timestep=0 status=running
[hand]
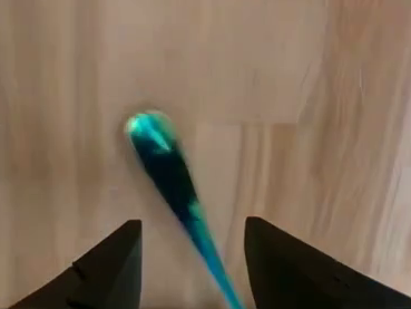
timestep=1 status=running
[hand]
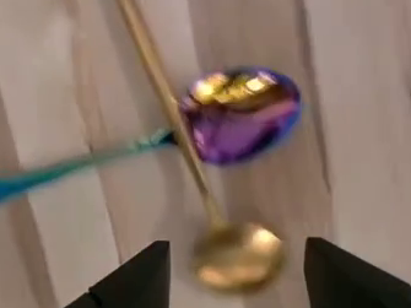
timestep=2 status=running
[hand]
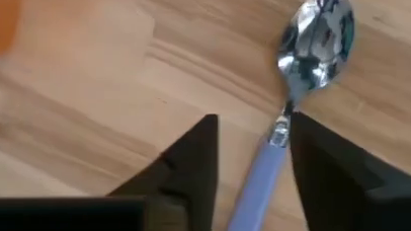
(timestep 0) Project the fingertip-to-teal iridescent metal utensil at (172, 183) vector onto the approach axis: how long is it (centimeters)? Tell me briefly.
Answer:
The teal iridescent metal utensil at (172, 183): 2.7 centimeters.
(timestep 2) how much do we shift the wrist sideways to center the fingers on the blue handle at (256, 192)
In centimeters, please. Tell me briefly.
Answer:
Should be 0.8 centimeters to the right.
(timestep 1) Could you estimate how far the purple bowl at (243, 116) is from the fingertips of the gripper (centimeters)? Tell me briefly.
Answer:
About 7.0 centimeters.
